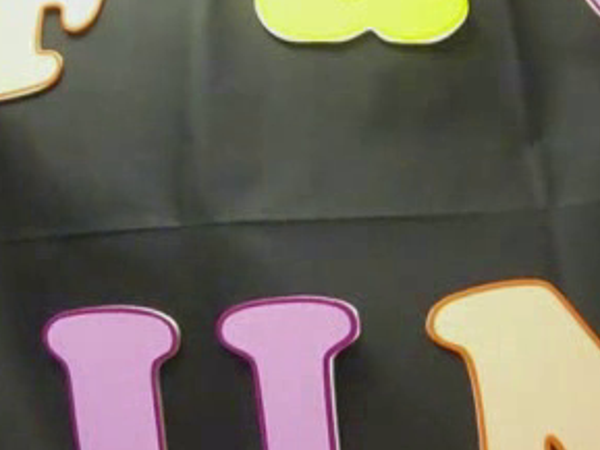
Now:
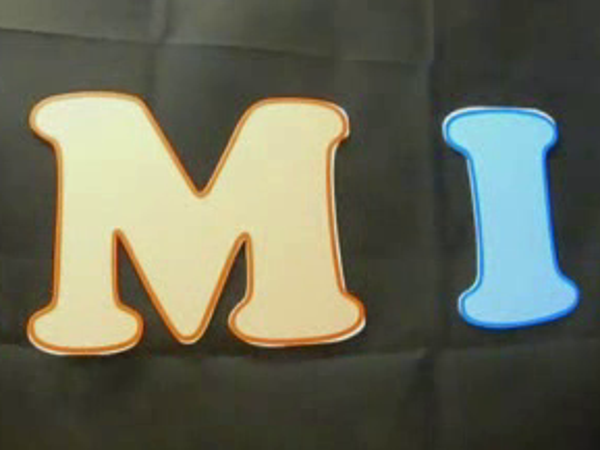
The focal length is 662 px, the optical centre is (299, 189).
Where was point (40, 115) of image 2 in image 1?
[438, 320]
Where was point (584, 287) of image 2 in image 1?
out of view
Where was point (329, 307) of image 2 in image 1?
out of view
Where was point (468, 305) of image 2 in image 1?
out of view
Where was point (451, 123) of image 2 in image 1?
out of view
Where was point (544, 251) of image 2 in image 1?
out of view
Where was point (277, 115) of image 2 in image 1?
out of view
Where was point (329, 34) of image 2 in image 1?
out of view
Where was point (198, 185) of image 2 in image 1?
out of view
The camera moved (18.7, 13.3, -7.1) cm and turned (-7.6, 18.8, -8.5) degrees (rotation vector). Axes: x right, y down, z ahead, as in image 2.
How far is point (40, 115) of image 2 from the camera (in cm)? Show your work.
In image 1: (438, 320)
Lens distortion: too large to triangulate
Estimated depth ≈ 63.3 cm
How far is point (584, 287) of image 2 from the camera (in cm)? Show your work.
In image 1: out of view, so can't triangulate
Estimated depth ≈ 71.2 cm
